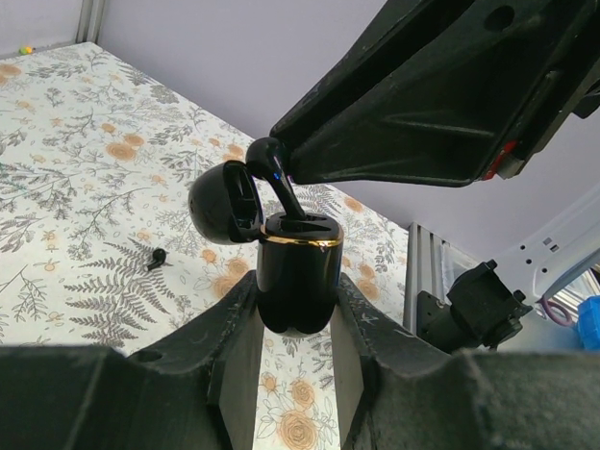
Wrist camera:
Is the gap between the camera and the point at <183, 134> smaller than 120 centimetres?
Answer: yes
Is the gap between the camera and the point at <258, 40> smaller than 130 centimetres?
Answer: yes
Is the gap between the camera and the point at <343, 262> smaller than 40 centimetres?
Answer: no
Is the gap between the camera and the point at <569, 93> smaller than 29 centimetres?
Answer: yes
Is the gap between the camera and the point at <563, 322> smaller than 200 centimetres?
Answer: yes
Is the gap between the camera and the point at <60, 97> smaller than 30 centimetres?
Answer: no
